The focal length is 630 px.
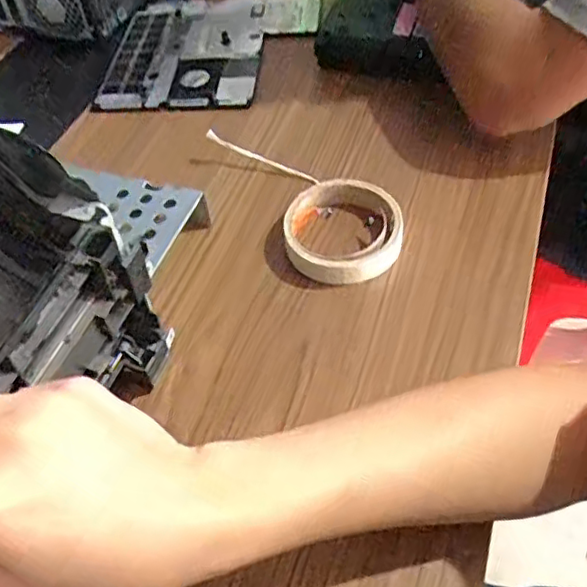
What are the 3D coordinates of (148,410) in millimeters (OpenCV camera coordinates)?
(-92, 74, 398)

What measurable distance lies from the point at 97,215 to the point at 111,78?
1.286ft

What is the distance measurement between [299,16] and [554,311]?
19.92 inches

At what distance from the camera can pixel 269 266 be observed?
0.462m

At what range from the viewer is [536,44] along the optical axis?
0.474m

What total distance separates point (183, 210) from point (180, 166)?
0.405 ft

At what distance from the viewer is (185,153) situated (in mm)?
567

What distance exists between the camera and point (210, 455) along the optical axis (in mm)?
249

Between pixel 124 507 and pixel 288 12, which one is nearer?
pixel 124 507

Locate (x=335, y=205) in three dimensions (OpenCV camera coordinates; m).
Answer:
(0.033, -0.070, 0.496)

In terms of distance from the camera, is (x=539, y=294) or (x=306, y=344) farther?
(x=539, y=294)

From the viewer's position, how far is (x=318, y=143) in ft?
1.867

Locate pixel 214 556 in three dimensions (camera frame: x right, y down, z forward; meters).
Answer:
(-0.029, 0.095, 0.227)

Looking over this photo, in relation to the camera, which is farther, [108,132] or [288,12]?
[288,12]

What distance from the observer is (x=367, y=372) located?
41.3cm

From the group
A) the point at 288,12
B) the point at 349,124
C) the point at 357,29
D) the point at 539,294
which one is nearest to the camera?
the point at 349,124

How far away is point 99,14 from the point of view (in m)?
0.674

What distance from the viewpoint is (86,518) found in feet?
0.662

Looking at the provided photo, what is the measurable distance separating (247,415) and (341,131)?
0.275 meters

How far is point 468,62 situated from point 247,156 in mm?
224

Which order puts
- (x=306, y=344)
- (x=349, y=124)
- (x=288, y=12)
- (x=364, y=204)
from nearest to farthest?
(x=306, y=344) < (x=364, y=204) < (x=349, y=124) < (x=288, y=12)

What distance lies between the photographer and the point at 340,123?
0.545 m

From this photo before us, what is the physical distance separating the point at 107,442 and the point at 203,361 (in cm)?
20.3
